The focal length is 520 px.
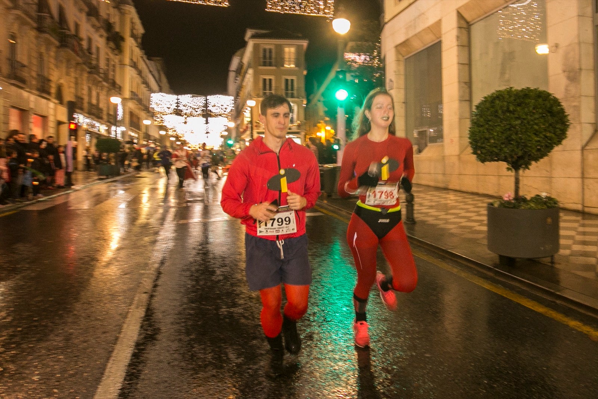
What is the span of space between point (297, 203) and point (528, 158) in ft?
13.7

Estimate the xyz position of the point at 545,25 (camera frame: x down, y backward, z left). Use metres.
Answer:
(-4.48, -13.31, -6.35)

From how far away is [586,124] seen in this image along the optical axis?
37.0 feet

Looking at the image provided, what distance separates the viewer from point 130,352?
3.65 m

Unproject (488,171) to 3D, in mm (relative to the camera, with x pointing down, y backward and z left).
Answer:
(-790, -14750, -5420)

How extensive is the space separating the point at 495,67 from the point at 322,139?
49.7 feet

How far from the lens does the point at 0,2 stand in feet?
76.0

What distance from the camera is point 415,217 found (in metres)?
10.6

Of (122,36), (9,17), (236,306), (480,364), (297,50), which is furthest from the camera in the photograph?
(297,50)

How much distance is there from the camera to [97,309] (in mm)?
4691

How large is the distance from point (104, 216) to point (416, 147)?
13.0 metres

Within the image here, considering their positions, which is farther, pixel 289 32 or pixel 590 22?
pixel 289 32

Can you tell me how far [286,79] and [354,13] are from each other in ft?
106

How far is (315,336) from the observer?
3.97m

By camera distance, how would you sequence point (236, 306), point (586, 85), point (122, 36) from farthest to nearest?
point (122, 36) > point (586, 85) > point (236, 306)

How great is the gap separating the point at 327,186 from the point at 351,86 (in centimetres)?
378

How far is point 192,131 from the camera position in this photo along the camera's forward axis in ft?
257

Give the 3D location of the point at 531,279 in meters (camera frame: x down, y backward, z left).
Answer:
(0.85, -5.50, -2.48)

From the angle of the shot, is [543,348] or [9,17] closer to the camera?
[543,348]

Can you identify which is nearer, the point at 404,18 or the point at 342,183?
the point at 342,183

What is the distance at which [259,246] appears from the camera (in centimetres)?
318

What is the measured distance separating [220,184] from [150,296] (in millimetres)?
18826

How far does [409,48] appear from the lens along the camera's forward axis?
69.3 feet
